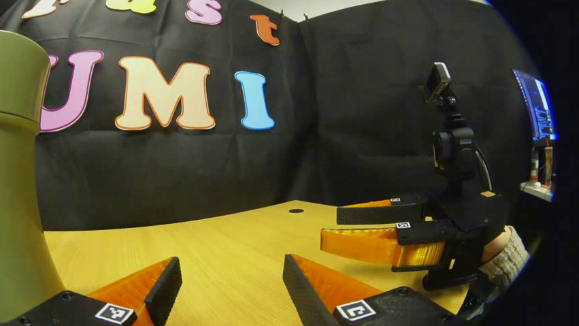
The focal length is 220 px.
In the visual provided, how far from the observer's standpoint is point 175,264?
123 millimetres

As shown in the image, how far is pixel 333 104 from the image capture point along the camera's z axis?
3.293ft

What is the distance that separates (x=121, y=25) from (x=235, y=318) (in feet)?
3.121

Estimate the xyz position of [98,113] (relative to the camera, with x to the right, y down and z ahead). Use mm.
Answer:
(-513, -166, 418)

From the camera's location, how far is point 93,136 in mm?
409

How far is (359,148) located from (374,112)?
0.656ft

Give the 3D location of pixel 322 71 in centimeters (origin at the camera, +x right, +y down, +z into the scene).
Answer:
(19.6, -52.1, 102.2)

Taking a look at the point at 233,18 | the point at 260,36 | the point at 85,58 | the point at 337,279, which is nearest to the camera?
the point at 337,279

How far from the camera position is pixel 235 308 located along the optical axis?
0.228 m

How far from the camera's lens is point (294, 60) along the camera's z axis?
107.2cm

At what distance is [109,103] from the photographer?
1.441 ft

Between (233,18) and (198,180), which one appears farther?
(233,18)

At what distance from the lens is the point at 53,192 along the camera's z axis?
316 millimetres

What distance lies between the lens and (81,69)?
360 mm

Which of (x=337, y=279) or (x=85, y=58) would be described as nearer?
(x=337, y=279)

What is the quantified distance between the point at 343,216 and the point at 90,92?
27.95 inches

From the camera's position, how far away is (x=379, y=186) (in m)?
0.897

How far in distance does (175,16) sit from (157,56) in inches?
10.44

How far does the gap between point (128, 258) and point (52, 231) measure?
1.039ft

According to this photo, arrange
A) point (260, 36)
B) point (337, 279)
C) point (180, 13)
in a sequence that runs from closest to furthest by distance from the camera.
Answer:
1. point (337, 279)
2. point (180, 13)
3. point (260, 36)

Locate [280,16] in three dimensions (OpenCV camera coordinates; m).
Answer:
(0.022, -1.015, 1.071)

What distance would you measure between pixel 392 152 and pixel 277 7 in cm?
146.4
